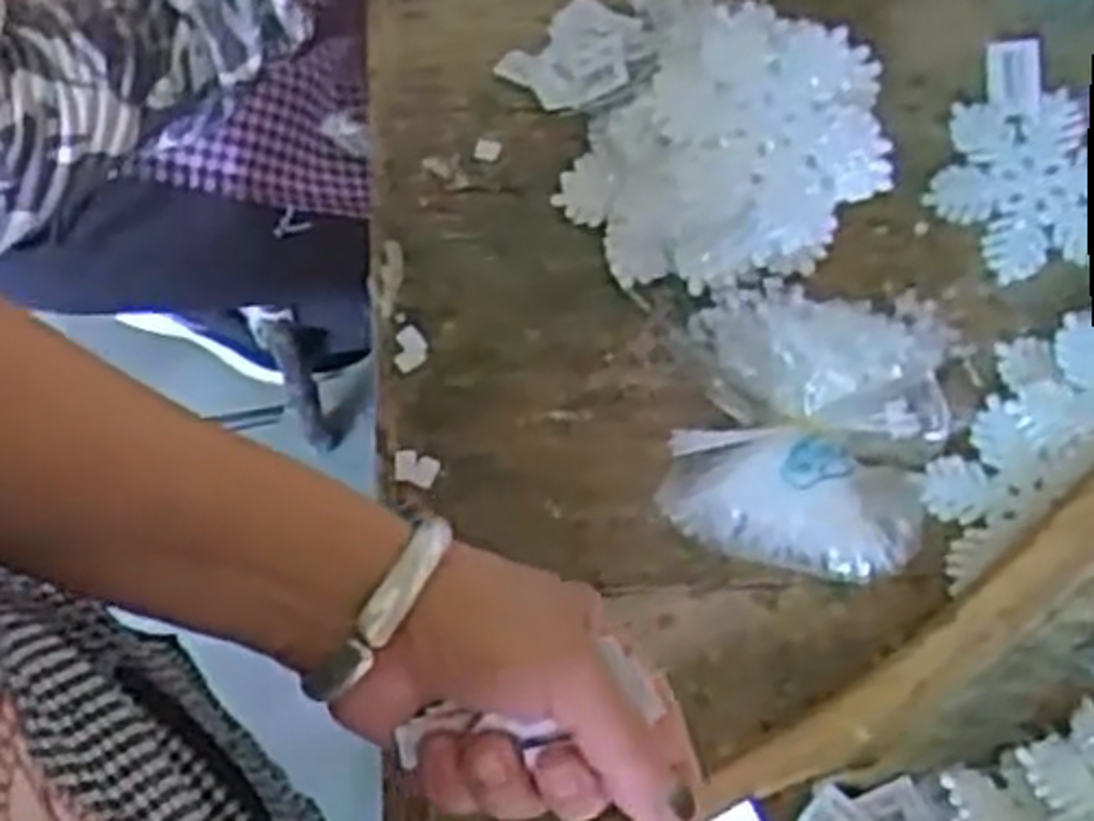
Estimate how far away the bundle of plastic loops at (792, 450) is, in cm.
54.9
